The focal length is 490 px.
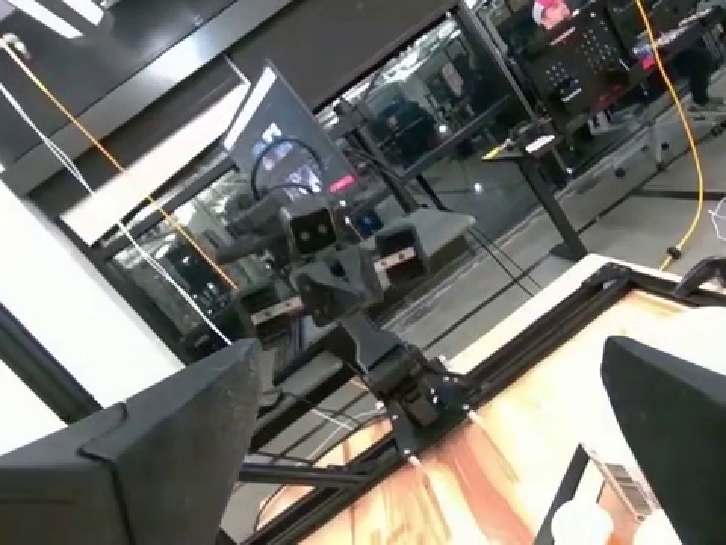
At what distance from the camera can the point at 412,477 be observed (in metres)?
0.698

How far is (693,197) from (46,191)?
4.158m

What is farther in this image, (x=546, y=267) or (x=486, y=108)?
(x=486, y=108)

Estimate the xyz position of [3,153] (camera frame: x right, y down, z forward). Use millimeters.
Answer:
(-2410, -800, 3426)

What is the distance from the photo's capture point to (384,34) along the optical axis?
3.360 m

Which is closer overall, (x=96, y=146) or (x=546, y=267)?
(x=546, y=267)

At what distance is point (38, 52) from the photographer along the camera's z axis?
326.2 cm

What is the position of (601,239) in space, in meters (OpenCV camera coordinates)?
(1.485, -0.203, 2.952)

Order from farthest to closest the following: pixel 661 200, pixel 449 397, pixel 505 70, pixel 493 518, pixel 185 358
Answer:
pixel 185 358 > pixel 505 70 > pixel 661 200 > pixel 449 397 > pixel 493 518

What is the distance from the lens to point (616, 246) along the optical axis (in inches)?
108.30

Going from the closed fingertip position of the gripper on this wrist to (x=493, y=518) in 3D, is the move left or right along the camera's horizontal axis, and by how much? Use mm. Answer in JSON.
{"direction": "right", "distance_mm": 129}

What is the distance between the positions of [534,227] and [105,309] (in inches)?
126.29

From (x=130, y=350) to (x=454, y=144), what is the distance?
272.9 cm

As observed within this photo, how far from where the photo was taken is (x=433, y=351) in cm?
308.7

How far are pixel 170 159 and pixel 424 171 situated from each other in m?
1.821

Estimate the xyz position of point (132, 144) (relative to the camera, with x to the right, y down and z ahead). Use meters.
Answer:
(-1.590, -0.887, 3.485)

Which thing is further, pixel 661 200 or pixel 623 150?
pixel 623 150

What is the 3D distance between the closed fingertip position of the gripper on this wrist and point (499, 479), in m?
0.547

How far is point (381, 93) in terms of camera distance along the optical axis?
3508 millimetres

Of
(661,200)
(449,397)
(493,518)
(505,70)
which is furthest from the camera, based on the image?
(505,70)

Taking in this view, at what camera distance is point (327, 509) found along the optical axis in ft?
2.456

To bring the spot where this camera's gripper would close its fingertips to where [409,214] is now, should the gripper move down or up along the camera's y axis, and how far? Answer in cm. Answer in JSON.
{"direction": "up", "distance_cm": 21.0}

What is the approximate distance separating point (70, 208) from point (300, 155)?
306.8 centimetres

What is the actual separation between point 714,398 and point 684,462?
1.4 cm

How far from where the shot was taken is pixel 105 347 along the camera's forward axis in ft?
11.067

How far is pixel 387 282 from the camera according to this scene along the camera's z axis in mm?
490

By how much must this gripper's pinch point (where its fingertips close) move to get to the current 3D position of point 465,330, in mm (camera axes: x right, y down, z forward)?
(631, 347, 2949)
